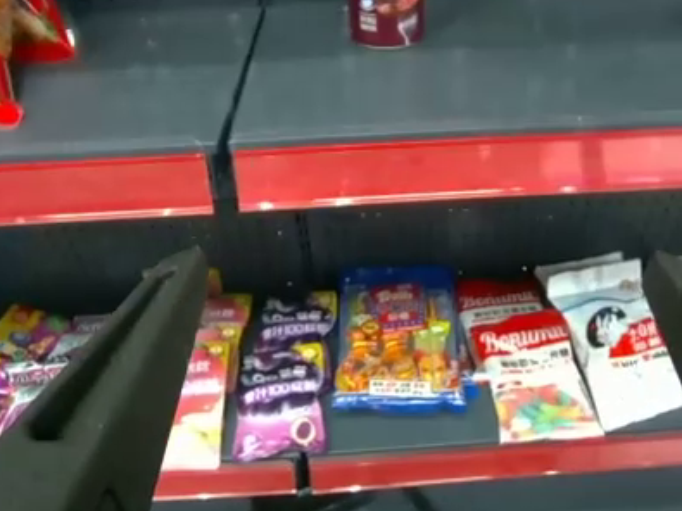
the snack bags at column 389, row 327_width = 148 millimeters
